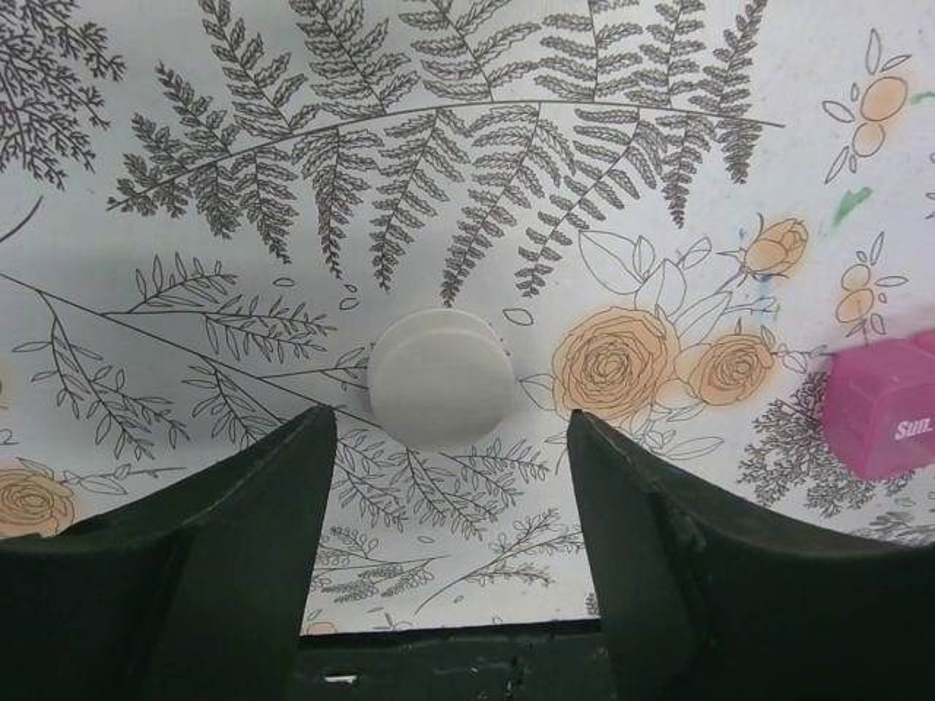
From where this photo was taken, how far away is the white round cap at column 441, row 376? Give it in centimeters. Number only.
15.1
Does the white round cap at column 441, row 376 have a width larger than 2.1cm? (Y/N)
Y.
